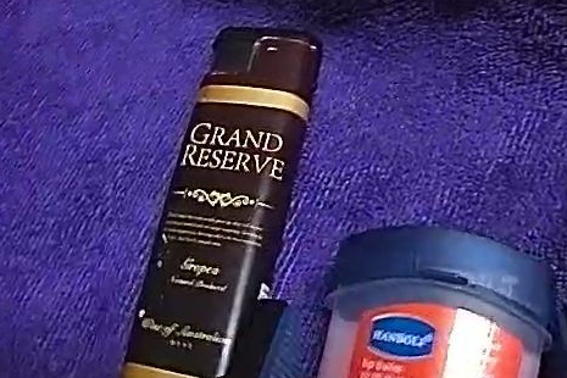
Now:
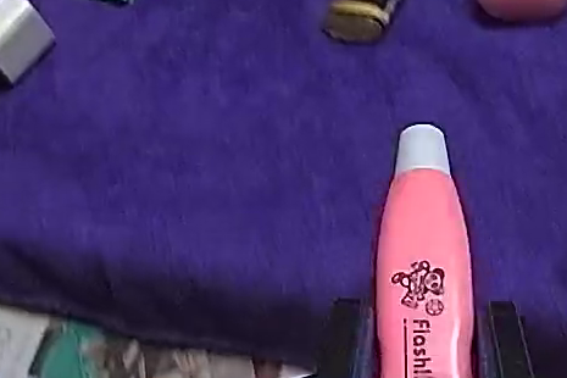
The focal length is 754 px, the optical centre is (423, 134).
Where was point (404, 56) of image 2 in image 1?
out of view
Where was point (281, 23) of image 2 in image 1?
out of view
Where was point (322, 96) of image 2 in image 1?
out of view
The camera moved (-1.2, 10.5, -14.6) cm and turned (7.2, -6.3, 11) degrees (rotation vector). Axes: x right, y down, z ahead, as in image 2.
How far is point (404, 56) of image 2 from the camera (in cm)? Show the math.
In image 1: out of view, so can't triangulate
Depth: about 25.2 cm
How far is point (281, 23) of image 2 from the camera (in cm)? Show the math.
In image 1: out of view, so can't triangulate
Depth: about 27.3 cm
